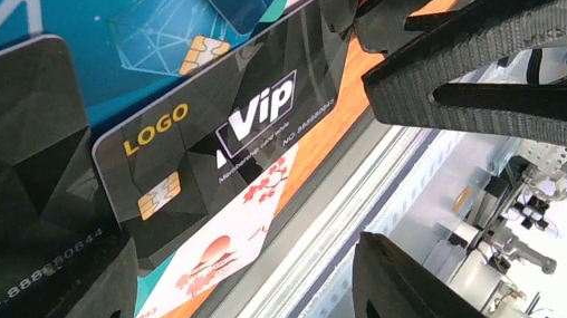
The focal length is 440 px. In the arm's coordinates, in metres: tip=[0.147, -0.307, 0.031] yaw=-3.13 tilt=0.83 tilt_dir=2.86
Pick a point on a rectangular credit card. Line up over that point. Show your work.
Rectangular credit card: pixel (179, 160)
Spot straight below the gripper: (182, 201)
Offset right in the picture ≈ -0.001 m
Offset up in the picture ≈ 0.016 m
Picture right, in the arm's axes = (cos(yaw), sin(yaw)) = (cos(-3.13), sin(-3.13)) = (-1.000, -0.012)
Picture up, in the arm's axes = (-sin(yaw), cos(yaw)) = (0.012, -1.000)
Move = offset right * picture right + offset up * picture up = -0.001 * (-1.000, -0.012) + 0.016 * (0.012, -1.000) = (0.001, -0.016) m
Goal = tip + move = (0.147, -0.307) + (0.001, -0.016) = (0.148, -0.323) m
Length of the move = sqrt(0.001^2 + (-0.016)^2) = 0.016 m
Already lined up (within 0.02 m)? 0.016 < 0.02, so yes
